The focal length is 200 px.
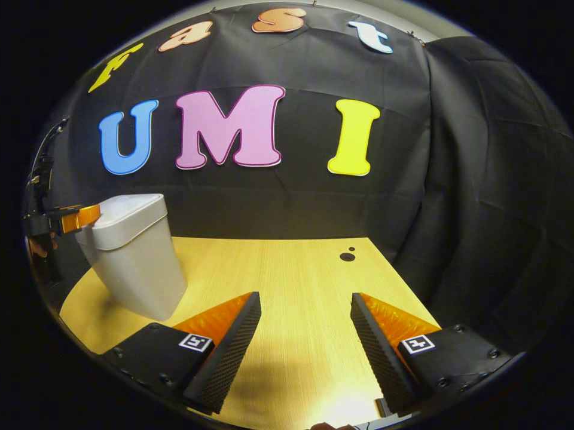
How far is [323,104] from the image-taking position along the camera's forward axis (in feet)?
1.580

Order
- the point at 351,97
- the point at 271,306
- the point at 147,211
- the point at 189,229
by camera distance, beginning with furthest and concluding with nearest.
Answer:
1. the point at 189,229
2. the point at 351,97
3. the point at 271,306
4. the point at 147,211

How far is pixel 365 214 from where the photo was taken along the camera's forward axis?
2.253 ft

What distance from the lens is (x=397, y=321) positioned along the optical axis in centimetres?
8.3

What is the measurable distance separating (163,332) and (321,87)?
0.668 metres

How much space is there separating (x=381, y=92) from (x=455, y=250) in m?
0.709

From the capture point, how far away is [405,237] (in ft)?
2.496

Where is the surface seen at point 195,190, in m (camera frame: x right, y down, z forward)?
(-0.304, -0.093, 0.579)

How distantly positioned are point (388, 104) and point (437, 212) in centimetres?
50.6

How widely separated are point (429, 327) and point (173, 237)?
2.720 feet

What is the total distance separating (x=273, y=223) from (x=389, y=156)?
50.2cm

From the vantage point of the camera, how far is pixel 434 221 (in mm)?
593

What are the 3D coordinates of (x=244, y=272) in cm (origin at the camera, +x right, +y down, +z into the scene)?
(-13.0, 19.2, 53.6)

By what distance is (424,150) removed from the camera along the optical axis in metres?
0.568

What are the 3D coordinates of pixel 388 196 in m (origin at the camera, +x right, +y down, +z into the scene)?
(0.390, -0.083, 0.655)

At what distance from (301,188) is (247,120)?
30.1 centimetres

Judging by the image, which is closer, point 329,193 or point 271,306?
point 271,306

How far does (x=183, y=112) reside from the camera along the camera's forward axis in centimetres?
44.1

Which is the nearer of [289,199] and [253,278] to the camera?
[253,278]

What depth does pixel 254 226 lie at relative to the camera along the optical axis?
26.59 inches

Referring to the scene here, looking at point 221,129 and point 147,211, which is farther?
point 221,129

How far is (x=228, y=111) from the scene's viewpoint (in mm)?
463

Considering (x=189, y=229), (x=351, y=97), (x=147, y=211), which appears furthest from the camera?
(x=189, y=229)
